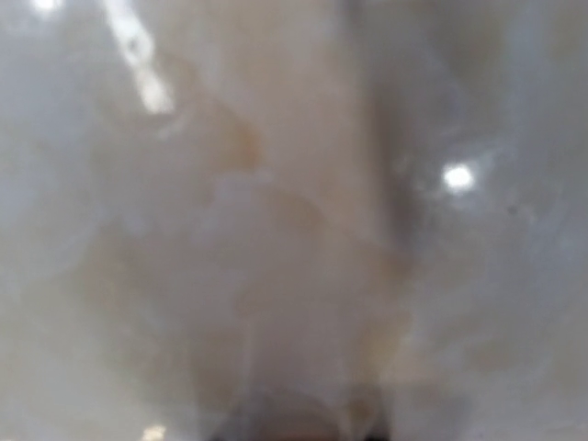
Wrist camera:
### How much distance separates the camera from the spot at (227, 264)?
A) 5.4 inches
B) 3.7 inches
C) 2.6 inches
C)

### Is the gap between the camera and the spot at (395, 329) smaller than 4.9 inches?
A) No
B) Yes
B)

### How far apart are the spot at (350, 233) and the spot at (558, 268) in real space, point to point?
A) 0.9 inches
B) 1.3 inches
B)

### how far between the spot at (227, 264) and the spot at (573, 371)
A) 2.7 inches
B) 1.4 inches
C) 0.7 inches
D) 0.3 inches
A)

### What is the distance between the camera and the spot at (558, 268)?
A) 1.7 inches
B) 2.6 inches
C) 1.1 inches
B)

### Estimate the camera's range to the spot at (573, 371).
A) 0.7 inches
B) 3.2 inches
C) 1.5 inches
B)

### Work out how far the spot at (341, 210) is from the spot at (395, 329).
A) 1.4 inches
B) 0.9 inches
B)

